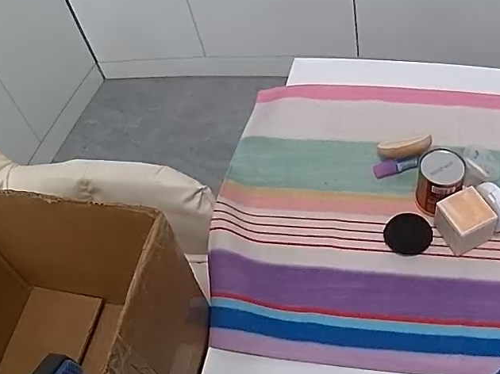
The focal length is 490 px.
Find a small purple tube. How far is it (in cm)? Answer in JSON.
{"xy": [387, 168], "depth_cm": 59.4}
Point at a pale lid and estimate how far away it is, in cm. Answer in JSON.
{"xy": [440, 181], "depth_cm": 51.2}
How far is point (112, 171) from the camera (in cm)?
57.9
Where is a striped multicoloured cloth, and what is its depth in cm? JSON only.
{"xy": [447, 293], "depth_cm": 49.9}
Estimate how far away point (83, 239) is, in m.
0.478
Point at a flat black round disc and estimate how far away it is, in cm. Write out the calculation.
Location: (407, 234)
Edge pixels: (383, 230), (433, 238)
Apparent size = √((433 − 383)² + (238 − 230)²) = 51 px
Physical size ≈ 5.7 cm
Depth = focal length × physical size / apparent size = 490 × 5.7 / 51 = 54.8 cm
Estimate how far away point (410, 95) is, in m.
0.678
